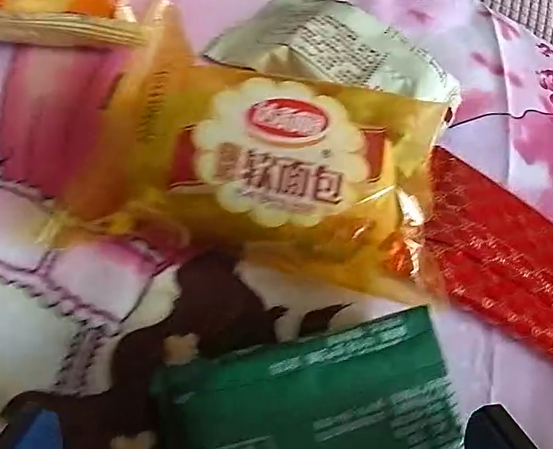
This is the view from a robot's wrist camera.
<question>If you measured straight from the spot at pixel <482, 235> to the spot at pixel <333, 140> with a ruler, what would you get?</question>
<answer>Roughly 7.8 centimeters.</answer>
<question>Is a green packet in the frame? Return a boolean.</question>
<answer>True</answer>
<question>Verify: the spot at pixel <417, 286> has smaller depth from the camera than the spot at pixel <268, 191>. Return a boolean.</question>
<answer>False</answer>
